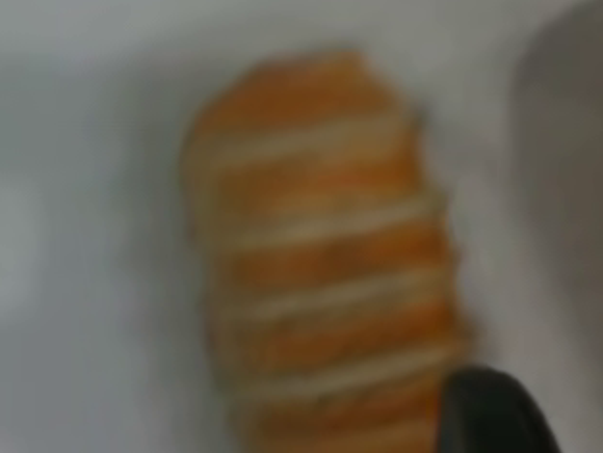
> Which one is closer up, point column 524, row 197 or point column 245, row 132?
Point column 245, row 132
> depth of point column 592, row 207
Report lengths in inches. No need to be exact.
13 inches
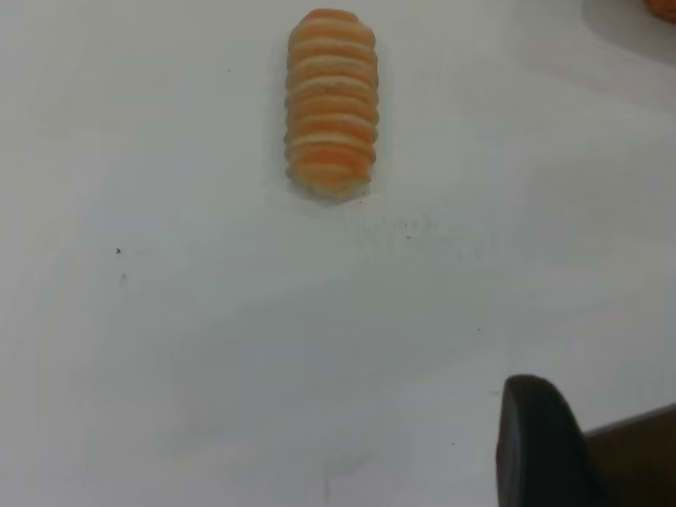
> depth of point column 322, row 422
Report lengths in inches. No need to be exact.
17 inches
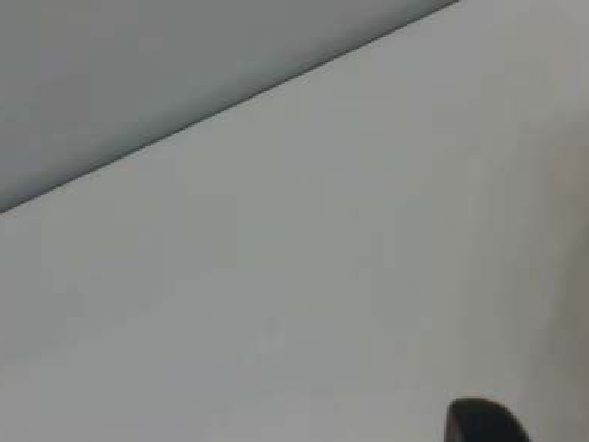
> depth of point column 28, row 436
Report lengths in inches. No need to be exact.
18 inches
